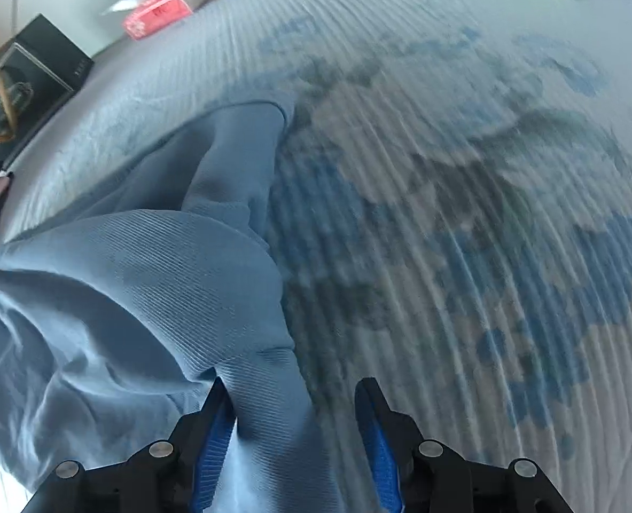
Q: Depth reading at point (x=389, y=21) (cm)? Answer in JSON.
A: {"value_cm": 21.8}
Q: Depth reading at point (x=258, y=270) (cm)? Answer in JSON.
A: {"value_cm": 12.6}
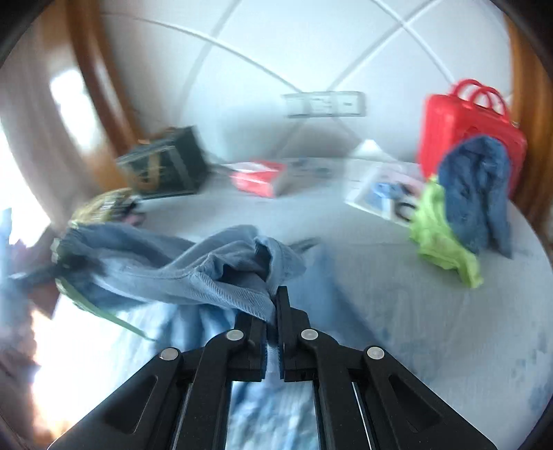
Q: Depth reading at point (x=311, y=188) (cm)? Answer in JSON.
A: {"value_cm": 50.6}
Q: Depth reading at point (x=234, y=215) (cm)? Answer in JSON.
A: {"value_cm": 49.4}
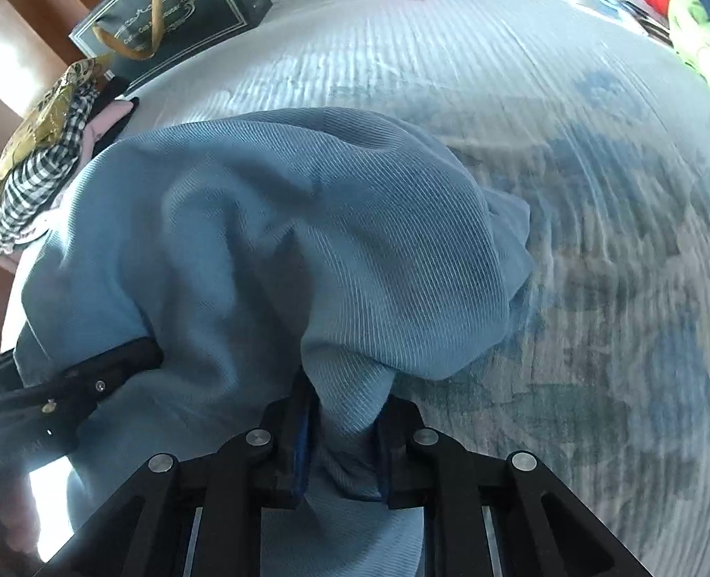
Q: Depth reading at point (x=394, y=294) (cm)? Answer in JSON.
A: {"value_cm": 8.9}
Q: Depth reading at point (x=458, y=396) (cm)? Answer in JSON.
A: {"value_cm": 11.9}
